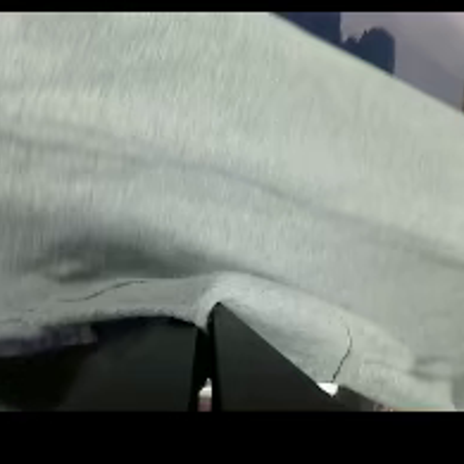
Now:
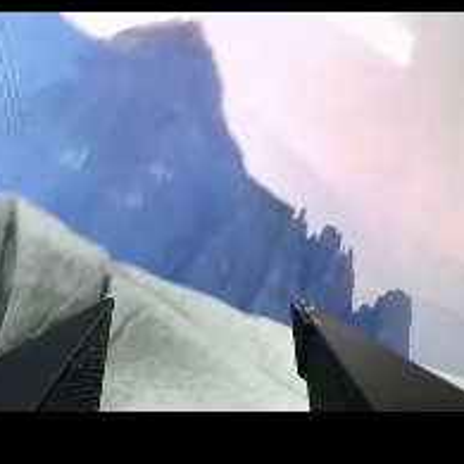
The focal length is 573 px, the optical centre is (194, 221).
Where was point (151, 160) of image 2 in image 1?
out of view
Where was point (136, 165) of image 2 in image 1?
out of view
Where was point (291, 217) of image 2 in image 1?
out of view
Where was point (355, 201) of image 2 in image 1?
out of view
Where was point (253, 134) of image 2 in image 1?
out of view
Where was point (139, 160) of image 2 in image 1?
out of view
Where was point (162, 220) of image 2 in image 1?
out of view
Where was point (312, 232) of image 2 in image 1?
out of view
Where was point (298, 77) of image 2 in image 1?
out of view
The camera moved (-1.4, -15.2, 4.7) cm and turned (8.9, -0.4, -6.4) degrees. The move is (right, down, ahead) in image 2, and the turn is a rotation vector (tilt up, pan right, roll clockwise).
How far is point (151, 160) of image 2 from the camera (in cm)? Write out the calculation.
Match in image 1: out of view, so can't triangulate
Depth ~ 33.2 cm
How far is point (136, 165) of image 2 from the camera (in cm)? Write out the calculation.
Match in image 1: out of view, so can't triangulate
Depth ~ 32.6 cm
